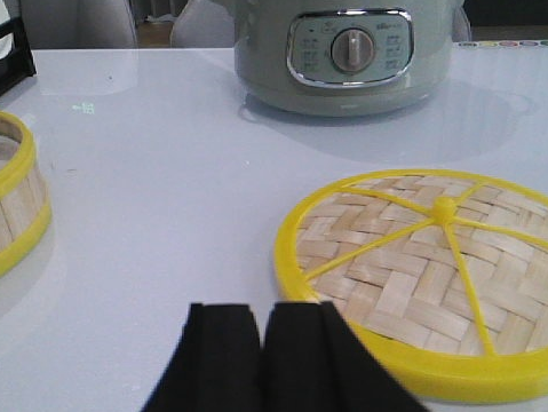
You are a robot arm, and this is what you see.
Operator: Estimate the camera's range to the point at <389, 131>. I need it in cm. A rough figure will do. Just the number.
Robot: 58
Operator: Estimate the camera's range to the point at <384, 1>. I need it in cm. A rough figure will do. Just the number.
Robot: 53
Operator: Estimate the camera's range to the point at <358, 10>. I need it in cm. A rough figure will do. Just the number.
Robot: 52
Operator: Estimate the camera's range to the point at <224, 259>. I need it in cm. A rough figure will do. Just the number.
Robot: 41
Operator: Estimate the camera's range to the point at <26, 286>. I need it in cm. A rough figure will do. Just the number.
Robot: 39
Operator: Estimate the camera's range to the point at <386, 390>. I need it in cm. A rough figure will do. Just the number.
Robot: 8
